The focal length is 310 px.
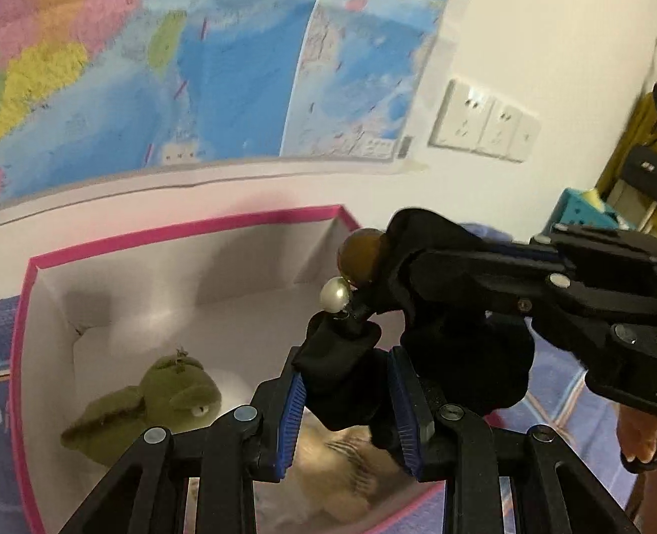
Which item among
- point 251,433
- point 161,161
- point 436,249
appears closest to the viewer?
point 251,433

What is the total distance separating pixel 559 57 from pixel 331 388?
54.7 centimetres

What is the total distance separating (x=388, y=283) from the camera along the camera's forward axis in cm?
10.1

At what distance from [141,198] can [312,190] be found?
0.546 ft

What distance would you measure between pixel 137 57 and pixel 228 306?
24.5 centimetres

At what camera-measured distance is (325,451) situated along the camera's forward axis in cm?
18.1

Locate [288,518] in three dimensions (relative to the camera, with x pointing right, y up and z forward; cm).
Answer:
(-3.2, -18.0, 16.7)

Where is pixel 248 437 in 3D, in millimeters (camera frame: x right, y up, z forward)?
(-21, -43, 68)

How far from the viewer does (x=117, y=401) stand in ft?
0.517

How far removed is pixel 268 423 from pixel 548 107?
566mm

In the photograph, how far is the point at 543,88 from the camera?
0.328 m

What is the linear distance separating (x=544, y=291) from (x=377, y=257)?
56 millimetres

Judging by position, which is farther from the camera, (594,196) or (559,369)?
(594,196)

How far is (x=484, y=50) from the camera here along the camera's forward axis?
0.832 feet

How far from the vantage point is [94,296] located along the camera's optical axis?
8.58 inches

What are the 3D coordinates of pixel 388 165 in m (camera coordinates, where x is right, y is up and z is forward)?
(0.066, 0.113, 0.326)

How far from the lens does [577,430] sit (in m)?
0.254

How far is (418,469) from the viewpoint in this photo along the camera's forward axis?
62 millimetres

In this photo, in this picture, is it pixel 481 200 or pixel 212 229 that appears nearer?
pixel 212 229

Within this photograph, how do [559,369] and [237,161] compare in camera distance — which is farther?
[559,369]

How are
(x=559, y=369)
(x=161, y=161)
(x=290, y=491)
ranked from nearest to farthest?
(x=290, y=491) → (x=161, y=161) → (x=559, y=369)

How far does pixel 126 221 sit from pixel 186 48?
0.152m

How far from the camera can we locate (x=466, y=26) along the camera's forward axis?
225 millimetres
